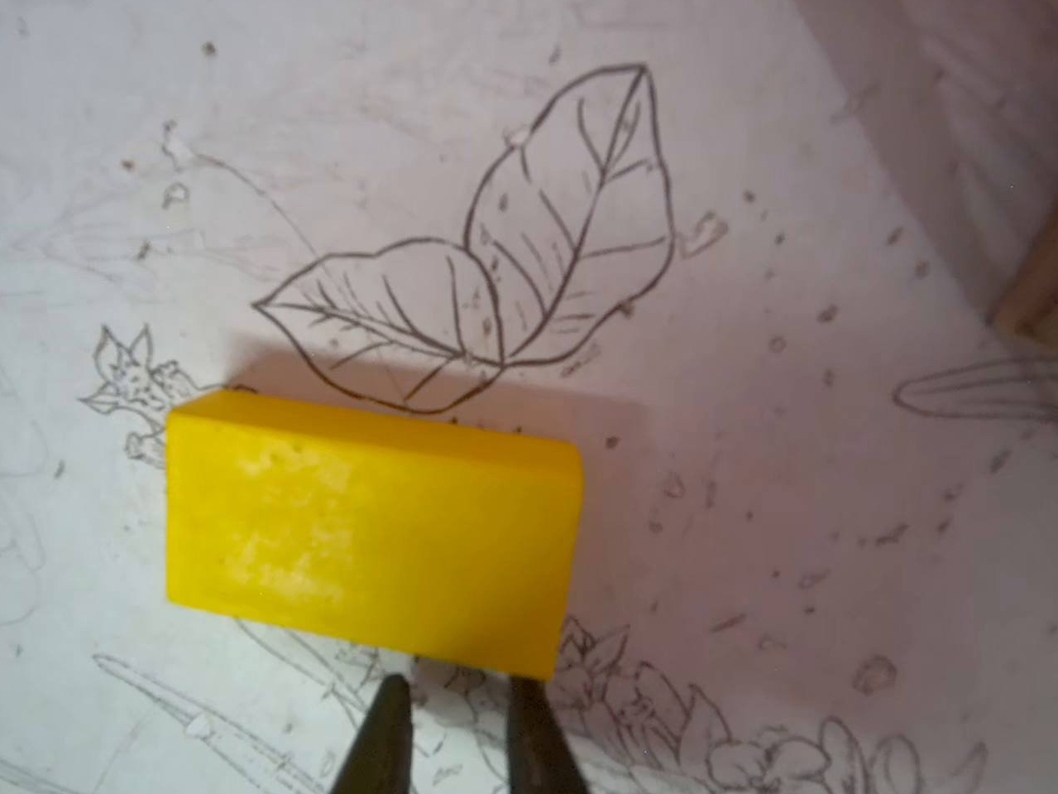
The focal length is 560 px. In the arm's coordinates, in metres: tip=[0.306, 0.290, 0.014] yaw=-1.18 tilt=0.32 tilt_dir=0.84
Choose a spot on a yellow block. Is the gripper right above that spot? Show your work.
Yellow block: at (390, 531)
Spot straight below the gripper: (464, 685)
Error right in the image ≈ -0.008 m
Error up in the image ≈ 0.035 m
Image right, in the arm's axes = (cos(yaw), sin(yaw)) = (cos(-1.18), sin(-1.18)) = (0.381, -0.925)
Image up, in the arm's axes = (-sin(yaw), cos(yaw)) = (0.925, 0.381)
Move = error right × image right + error up × image up = -0.008 × (0.381, -0.925) + 0.035 × (0.925, 0.381) = (0.029, 0.021) m
Target = tip + move = (0.306, 0.290) + (0.029, 0.021) = (0.335, 0.311) m
Length of the move = √(0.029² + 0.021²) = 0.036 m
Lined up (within 0.02 m)? 0.036 ≥ 0.02, so no
